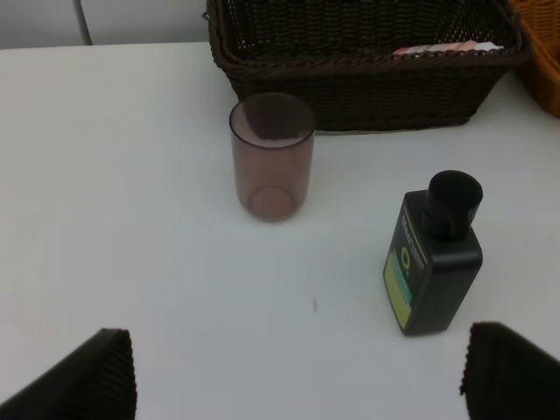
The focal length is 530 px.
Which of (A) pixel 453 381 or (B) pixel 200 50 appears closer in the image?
(A) pixel 453 381

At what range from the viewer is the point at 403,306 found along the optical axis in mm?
391

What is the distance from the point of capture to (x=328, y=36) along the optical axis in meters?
0.617

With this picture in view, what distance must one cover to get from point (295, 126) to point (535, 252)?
0.234 meters

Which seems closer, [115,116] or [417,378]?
[417,378]

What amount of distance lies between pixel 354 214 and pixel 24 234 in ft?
0.936

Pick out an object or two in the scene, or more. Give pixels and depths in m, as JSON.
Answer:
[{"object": "cup", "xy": [270, 157], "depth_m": 0.404}]

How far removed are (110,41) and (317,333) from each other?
45.8cm

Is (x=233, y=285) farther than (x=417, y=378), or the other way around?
(x=233, y=285)

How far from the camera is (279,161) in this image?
40.9cm

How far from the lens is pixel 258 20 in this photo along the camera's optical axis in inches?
23.61

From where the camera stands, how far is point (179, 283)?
429mm

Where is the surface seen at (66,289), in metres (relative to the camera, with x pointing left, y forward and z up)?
(0.172, 0.422, -0.060)

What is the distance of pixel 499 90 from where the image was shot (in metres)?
0.605

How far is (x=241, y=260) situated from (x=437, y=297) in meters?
0.165

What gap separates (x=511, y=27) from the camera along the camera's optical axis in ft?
1.690

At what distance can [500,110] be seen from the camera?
583 mm

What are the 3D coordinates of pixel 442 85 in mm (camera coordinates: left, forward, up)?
(-147, 498, 119)
